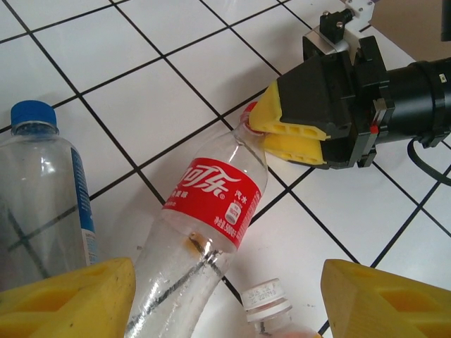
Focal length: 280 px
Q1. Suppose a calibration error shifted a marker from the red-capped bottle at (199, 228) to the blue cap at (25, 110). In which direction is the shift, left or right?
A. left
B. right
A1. A. left

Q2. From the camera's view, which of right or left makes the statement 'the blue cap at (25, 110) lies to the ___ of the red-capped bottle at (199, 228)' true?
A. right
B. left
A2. B. left

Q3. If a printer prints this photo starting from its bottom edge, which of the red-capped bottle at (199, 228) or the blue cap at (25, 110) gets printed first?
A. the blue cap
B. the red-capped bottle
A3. B. the red-capped bottle

